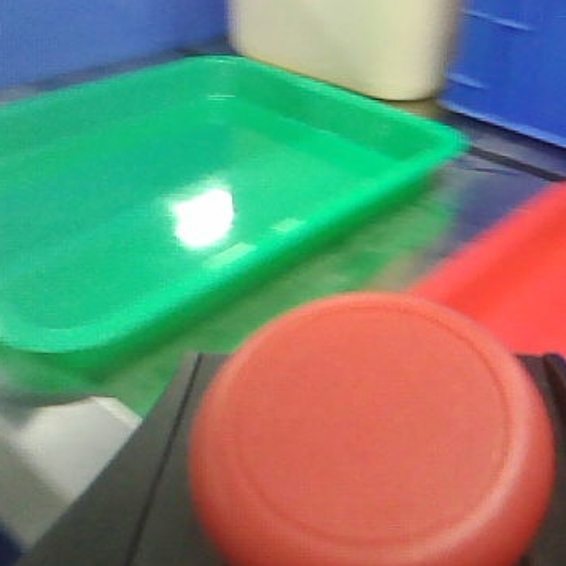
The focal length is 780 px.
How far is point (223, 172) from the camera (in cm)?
52.9
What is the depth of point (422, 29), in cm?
63.7
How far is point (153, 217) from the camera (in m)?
0.467
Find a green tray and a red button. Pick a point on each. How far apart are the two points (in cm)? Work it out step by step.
Green tray: at (77, 220), depth: about 45.9 cm
Red button: at (372, 458), depth: about 7.9 cm
Difference in the image plane: about 17.5 cm
Depth difference = 45.9 - 7.9 = 38.0 cm
Total distance = sqrt(difference in the image plane^2 + depth difference^2) = sqrt(17.5^2 + 38.0^2) = 41.8 cm
